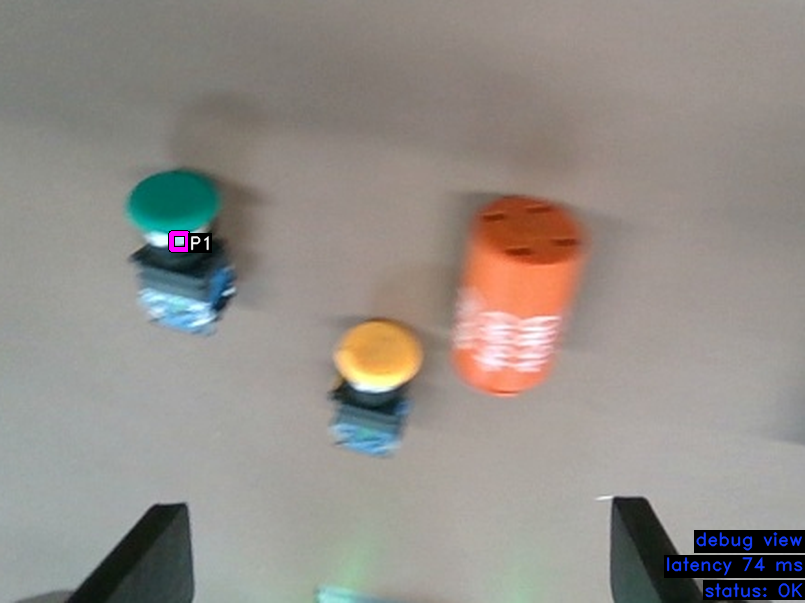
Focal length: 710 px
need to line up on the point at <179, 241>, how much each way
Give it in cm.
10.8cm to the left / 5.1cm up

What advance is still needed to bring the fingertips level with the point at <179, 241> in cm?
~15.1cm

